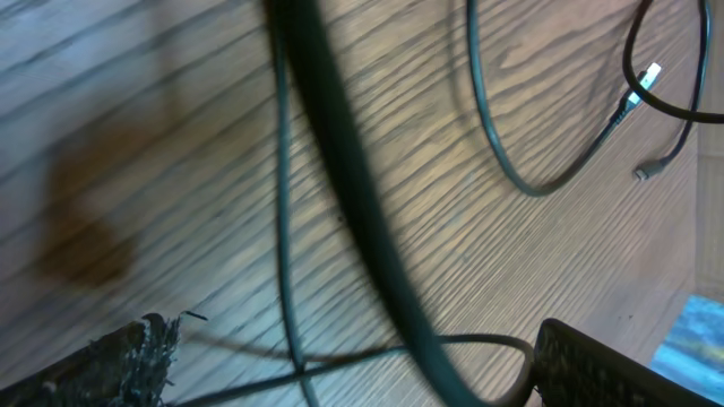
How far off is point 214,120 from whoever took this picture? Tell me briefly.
Along the camera's viewing axis, point 214,120 is 11.9 cm out.
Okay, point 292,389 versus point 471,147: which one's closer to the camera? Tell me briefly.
Comparing point 292,389 with point 471,147, the nearer to the camera is point 292,389.
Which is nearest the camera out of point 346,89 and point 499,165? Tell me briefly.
Looking at point 346,89 and point 499,165, what sits nearer the lens is point 346,89.
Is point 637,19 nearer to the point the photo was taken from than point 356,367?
No.
